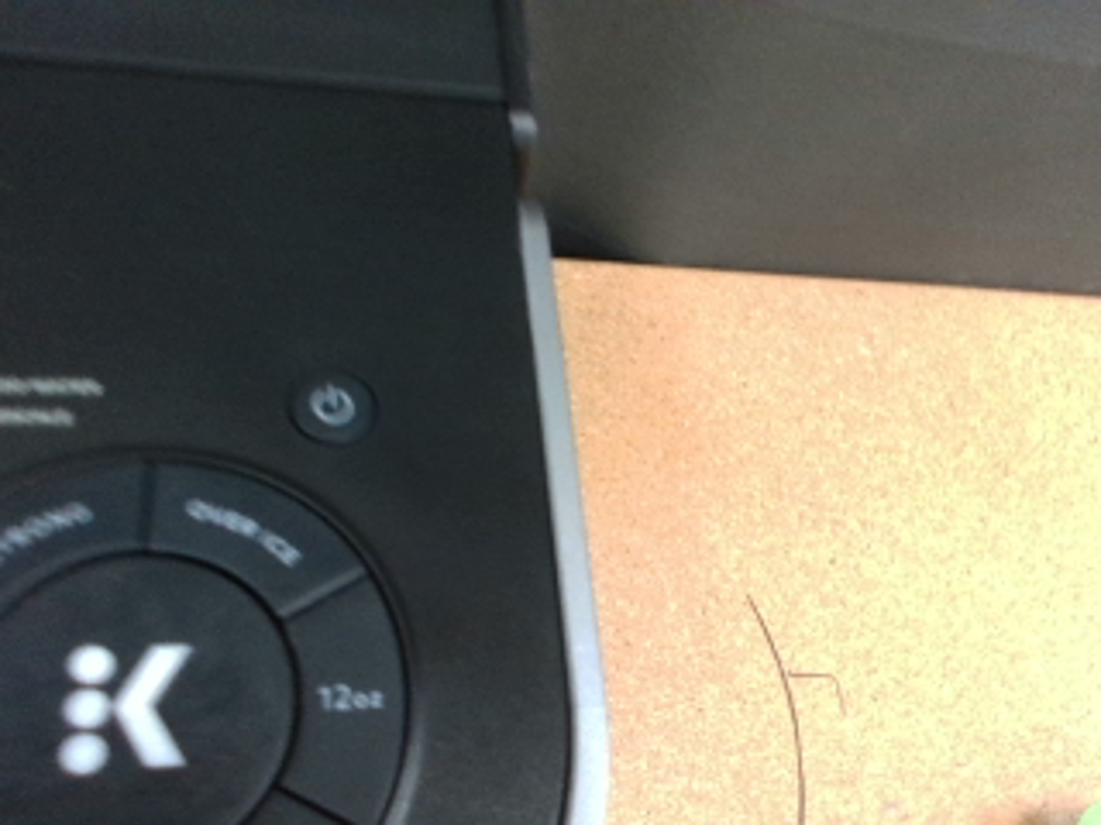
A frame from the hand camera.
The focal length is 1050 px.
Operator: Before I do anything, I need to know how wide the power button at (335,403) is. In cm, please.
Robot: 1.1 centimeters
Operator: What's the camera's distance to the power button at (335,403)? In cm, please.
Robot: It's 15.2 centimeters away.
